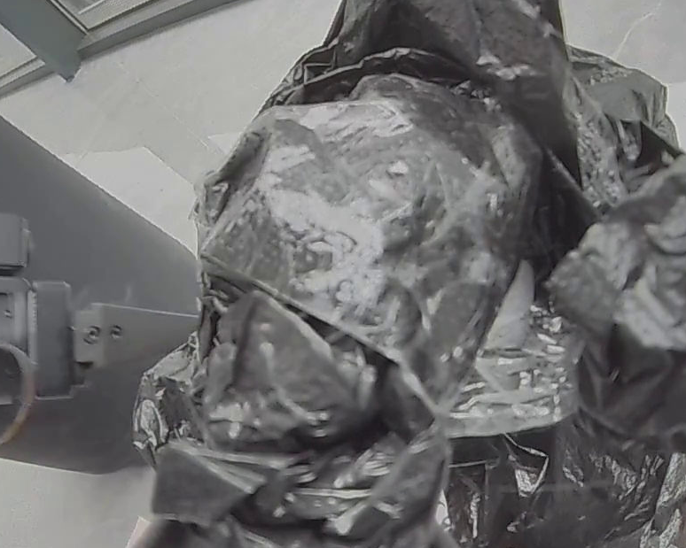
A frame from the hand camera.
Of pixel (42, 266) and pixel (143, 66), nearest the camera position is pixel (42, 266).
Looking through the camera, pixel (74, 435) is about 15.9 in away.
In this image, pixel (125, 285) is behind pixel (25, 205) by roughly 3.4 in.
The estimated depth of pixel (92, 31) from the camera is 46.1 in.
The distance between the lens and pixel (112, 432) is 17.3 in.
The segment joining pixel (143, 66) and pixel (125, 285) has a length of 32.5 in.
